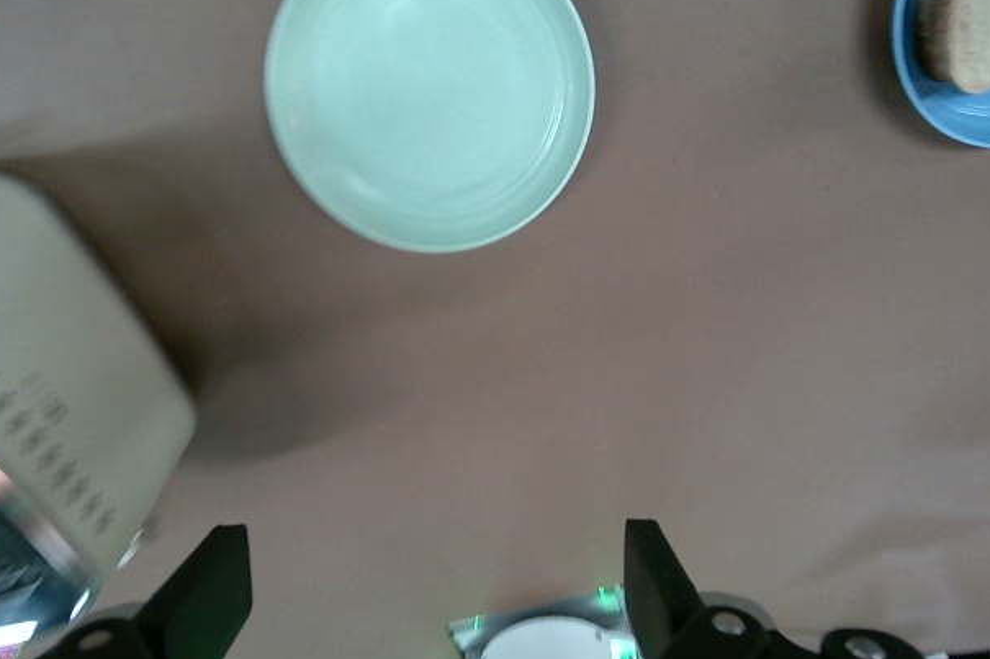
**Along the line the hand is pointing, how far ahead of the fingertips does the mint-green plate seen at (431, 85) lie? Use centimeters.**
25.1

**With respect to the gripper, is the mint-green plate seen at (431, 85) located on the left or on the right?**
left

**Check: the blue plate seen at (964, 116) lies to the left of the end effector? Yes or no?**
No

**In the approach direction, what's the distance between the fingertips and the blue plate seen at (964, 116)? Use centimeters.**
26.1

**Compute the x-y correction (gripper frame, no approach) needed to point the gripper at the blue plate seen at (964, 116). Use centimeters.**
right by 32.5 and up by 15.7

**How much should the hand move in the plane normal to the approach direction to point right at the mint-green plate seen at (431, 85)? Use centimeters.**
left by 2.2 and up by 17.4

